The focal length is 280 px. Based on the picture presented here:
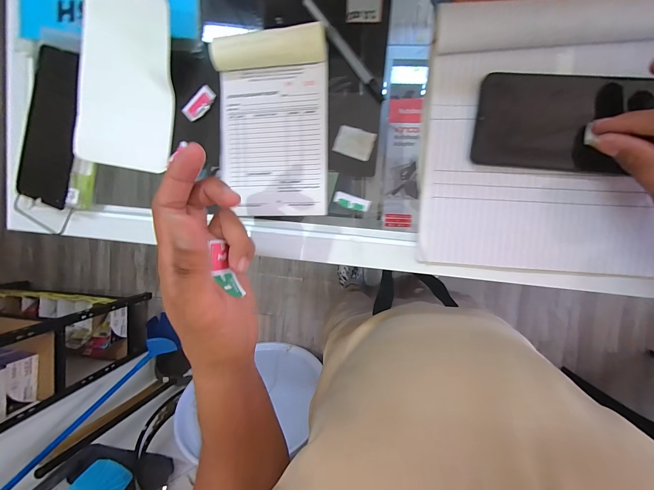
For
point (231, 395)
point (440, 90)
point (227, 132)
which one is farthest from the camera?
point (227, 132)

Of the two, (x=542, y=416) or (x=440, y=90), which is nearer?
(x=542, y=416)

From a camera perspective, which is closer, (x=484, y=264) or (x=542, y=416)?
(x=542, y=416)

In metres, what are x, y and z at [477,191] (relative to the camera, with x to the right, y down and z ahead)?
(0.136, -0.048, 0.253)

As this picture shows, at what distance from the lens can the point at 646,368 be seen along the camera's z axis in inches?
46.63

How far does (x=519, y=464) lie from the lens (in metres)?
0.15

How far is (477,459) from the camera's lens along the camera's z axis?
158 millimetres

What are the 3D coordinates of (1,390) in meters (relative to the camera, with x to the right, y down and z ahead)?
(-1.030, 0.459, 0.885)

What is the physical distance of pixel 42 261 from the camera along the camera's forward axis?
153.1 centimetres

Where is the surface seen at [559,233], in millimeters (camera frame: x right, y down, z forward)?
(206, -11, 249)

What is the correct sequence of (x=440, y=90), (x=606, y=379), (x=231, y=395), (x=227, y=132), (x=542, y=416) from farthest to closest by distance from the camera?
(x=606, y=379), (x=227, y=132), (x=440, y=90), (x=231, y=395), (x=542, y=416)

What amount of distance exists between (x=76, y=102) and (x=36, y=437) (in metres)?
1.15

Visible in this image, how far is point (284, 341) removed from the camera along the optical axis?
1393mm

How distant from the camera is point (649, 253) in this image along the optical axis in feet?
0.79

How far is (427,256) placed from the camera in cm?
26.5

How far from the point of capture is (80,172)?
29.7 cm

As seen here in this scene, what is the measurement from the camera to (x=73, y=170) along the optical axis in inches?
11.69

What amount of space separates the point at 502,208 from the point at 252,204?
23.7cm

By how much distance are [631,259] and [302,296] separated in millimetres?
1249

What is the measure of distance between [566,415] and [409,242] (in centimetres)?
16.2

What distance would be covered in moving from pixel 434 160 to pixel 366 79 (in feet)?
0.33

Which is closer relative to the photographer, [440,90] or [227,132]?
[440,90]
